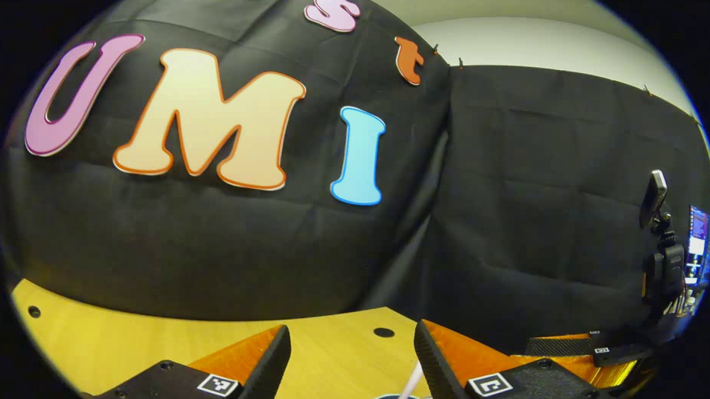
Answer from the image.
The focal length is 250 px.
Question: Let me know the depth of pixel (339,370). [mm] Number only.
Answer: 349

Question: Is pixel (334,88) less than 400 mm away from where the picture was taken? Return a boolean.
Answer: false

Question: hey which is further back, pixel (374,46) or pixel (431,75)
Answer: pixel (431,75)

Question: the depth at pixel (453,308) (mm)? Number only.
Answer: 718

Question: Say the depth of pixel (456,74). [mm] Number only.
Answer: 965

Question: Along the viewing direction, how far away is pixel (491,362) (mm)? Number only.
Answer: 69

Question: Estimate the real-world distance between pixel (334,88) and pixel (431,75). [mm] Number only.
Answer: 551

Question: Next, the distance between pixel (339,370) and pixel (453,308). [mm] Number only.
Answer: 529

